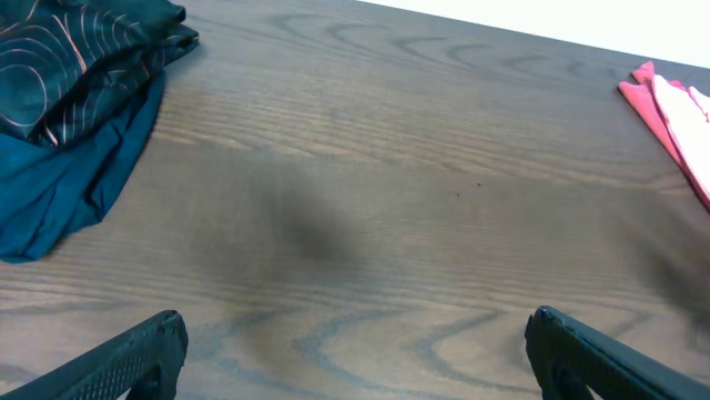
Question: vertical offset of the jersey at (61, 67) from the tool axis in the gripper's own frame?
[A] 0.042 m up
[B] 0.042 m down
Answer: [A] 0.042 m up

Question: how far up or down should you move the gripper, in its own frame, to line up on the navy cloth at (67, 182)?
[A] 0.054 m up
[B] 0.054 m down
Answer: [B] 0.054 m down

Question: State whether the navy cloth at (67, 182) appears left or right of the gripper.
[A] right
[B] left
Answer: [B] left

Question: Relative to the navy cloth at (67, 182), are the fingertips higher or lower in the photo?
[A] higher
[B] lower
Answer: [B] lower

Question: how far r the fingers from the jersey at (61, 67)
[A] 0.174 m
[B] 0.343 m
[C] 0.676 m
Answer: [B] 0.343 m

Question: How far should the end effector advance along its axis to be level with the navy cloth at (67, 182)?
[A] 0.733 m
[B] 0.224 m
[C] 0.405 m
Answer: [B] 0.224 m

